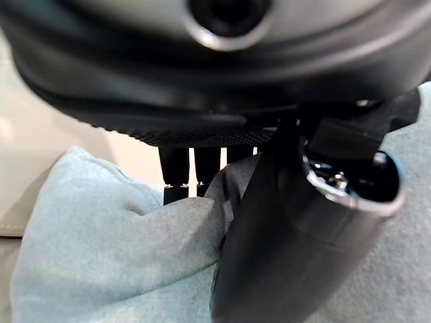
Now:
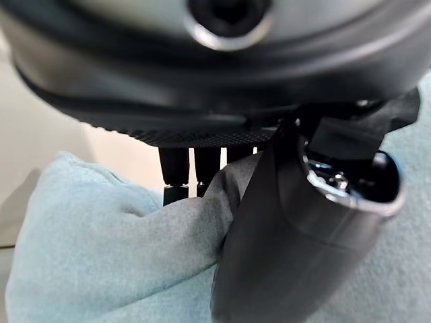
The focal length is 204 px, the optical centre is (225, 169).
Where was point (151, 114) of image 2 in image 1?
on the gripper
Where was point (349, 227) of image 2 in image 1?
on the gripper
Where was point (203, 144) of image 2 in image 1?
on the gripper
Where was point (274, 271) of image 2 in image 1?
on the gripper
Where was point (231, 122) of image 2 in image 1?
on the gripper
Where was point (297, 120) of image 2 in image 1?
on the gripper
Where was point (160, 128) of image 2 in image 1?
on the gripper
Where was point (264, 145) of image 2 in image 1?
on the gripper
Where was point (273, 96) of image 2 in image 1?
on the gripper
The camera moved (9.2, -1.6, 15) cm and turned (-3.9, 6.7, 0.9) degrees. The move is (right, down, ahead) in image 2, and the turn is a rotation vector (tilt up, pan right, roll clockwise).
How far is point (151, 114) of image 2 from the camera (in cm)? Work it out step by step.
Match in image 1: it moves with the camera, so can't triangulate
Estimated depth ~ 6.8 cm
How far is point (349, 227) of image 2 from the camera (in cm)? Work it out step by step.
Match in image 1: it moves with the camera, so can't triangulate
Estimated depth ~ 7.0 cm
